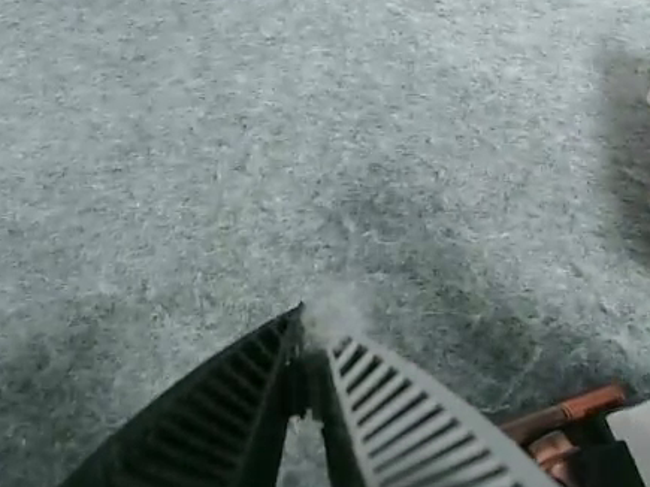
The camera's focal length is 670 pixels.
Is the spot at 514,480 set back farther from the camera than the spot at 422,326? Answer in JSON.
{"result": false}
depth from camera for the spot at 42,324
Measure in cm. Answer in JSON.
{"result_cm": 25.1}
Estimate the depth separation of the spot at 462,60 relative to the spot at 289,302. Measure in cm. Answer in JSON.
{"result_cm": 11.2}
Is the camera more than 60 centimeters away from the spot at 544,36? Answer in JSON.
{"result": false}
